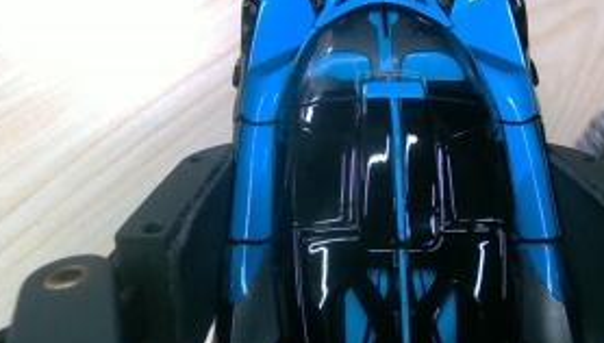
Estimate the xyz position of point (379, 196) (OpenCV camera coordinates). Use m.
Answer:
(0.013, 0.004, 0.078)

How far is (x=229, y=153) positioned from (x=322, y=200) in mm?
22

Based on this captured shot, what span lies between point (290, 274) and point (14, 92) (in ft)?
0.694

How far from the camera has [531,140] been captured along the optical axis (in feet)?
0.270

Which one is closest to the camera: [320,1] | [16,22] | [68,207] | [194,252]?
[194,252]

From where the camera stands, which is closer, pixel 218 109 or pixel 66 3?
pixel 218 109

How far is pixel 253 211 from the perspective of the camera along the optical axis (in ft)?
0.276

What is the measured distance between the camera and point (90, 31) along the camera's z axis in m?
0.249

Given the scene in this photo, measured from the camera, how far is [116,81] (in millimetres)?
234

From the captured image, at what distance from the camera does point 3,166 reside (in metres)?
0.212

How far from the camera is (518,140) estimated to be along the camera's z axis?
83 millimetres

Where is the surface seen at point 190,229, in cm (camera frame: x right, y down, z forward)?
(-1.6, 0.8, 6.9)

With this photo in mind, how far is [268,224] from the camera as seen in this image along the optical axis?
0.271 feet

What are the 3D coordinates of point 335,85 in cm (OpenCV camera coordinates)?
(0.6, -1.6, 8.8)

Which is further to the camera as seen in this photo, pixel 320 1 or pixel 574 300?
pixel 320 1

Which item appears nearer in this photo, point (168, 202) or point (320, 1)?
point (168, 202)

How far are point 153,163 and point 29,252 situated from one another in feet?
0.186

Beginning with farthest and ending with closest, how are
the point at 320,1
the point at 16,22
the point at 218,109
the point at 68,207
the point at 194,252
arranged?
the point at 16,22 > the point at 218,109 > the point at 68,207 > the point at 320,1 > the point at 194,252

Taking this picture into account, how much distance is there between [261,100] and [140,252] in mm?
38

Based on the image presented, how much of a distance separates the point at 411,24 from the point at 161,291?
6.8 centimetres

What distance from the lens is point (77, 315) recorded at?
0.189 ft

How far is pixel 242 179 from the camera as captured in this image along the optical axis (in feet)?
0.283

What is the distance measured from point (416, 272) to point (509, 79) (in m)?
0.043
